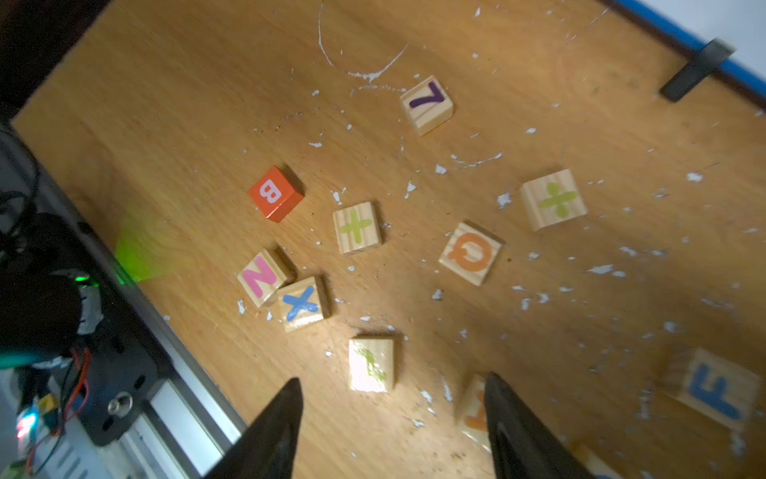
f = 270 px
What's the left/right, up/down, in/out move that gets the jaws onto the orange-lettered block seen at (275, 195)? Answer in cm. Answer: Left: 8.3 centimeters / up: 2.4 centimeters / forward: 13.2 centimeters
